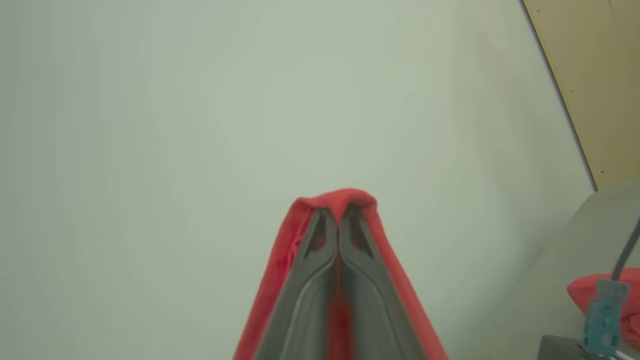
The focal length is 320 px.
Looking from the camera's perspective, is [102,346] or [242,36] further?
[242,36]

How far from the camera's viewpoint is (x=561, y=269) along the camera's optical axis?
67.7 cm

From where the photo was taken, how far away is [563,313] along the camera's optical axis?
549 millimetres

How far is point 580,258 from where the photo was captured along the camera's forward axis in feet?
2.23

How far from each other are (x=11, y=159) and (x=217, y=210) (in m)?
0.32

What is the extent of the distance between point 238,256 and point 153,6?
20.17 inches

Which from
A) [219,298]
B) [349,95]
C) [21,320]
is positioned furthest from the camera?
[349,95]

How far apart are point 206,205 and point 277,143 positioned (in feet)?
0.67

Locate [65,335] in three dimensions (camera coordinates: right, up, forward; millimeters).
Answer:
(-392, -239, 484)

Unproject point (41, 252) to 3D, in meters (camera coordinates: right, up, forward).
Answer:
(-0.423, -0.110, 0.485)

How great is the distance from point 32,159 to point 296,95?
50.0 centimetres

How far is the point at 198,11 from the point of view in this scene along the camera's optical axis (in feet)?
2.18

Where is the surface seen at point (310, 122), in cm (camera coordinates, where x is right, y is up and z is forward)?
(-1.9, 13.7, 75.6)

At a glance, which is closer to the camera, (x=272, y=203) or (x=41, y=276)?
(x=41, y=276)

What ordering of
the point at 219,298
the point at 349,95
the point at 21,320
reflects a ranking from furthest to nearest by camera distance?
the point at 349,95 → the point at 219,298 → the point at 21,320

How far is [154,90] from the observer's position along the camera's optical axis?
0.61 m

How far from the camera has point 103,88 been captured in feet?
1.86

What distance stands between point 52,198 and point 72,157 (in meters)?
0.07

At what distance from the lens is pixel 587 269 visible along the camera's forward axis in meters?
0.63

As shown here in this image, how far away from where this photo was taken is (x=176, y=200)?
0.60 m

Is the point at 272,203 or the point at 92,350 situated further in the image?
the point at 272,203

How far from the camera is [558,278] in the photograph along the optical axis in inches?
25.61

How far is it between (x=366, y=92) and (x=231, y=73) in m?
0.34
